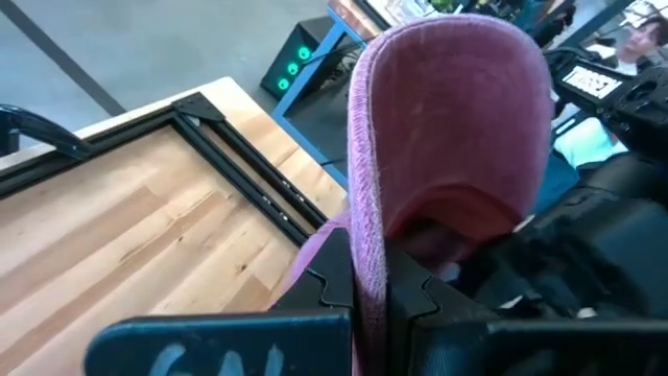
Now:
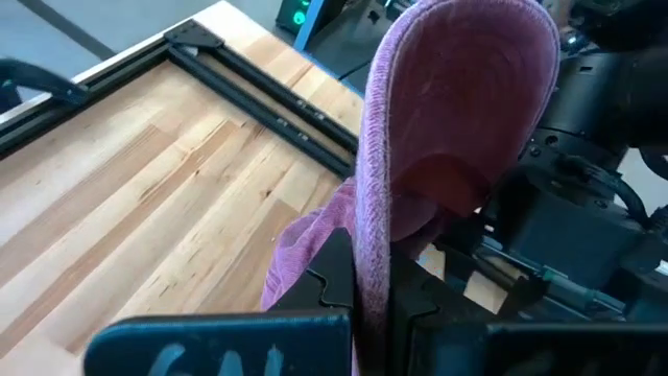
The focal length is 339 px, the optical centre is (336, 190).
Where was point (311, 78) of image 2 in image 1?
[296, 160]
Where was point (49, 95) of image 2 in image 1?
[53, 148]
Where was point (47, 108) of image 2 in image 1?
[49, 159]
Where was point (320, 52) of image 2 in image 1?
[299, 119]
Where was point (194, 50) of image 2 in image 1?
[196, 121]
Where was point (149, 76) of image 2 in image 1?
[150, 139]
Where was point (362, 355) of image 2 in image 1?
on the gripper
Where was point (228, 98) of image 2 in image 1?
[219, 170]
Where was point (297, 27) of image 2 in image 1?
[281, 92]
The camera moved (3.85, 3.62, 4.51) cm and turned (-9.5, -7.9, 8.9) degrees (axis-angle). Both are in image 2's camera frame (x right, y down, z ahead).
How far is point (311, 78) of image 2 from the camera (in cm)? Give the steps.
In image 1: (296, 160)
Lens distortion: small
With the camera's turn undone = (296, 160) rotated by (9.5, 7.9, -8.9) degrees = (334, 106)
Parallax in y = 106 - 78 = 28 px
Pixels from centre = 106 - 190 = -84 px
Depth = (focal length * move down - pixels from centre * move ahead) / parallax = (339 * 3.62 - (-84) * 4.51) / 28 = (1227.18 - (-378.84)) / 28 = 1606.02 / 28 = 57.4 cm
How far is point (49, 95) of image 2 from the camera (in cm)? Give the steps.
In image 1: (53, 148)
Lens distortion: small
With the camera's turn undone = (53, 148) rotated by (9.5, 7.9, -8.9) degrees = (112, 135)
Parallax in x = 112 - 49 = 63 px
Pixels from centre = 112 - 336 = -224 px
Depth = (focal length * move right - pixels from centre * move ahead) / parallax = (339 * 3.85 - (-224) * 4.51) / 63 = (1305.15 - (-1010.24)) / 63 = 2315.39 / 63 = 36.8 cm
